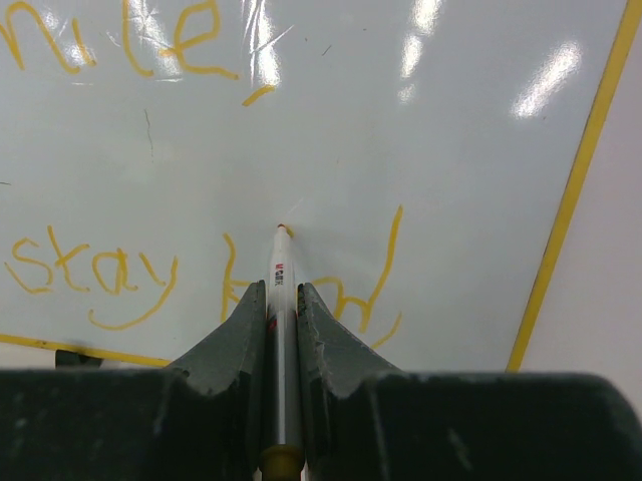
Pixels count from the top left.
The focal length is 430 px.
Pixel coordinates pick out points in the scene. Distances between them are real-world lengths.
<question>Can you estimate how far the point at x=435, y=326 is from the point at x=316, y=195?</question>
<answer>0.094 m.</answer>
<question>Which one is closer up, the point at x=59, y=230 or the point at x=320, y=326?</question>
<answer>The point at x=320, y=326.</answer>
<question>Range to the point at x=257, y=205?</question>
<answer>0.214 m.</answer>
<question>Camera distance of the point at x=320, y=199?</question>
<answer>0.210 m.</answer>
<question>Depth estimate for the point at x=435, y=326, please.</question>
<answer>0.233 m.</answer>
